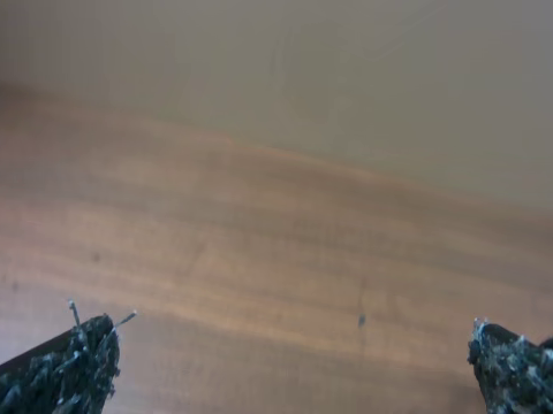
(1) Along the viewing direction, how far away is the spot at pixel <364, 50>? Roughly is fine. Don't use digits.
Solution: fifty-three centimetres
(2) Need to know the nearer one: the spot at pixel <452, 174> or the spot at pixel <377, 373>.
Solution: the spot at pixel <377, 373>
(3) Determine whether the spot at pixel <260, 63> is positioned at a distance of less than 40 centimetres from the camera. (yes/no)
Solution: no
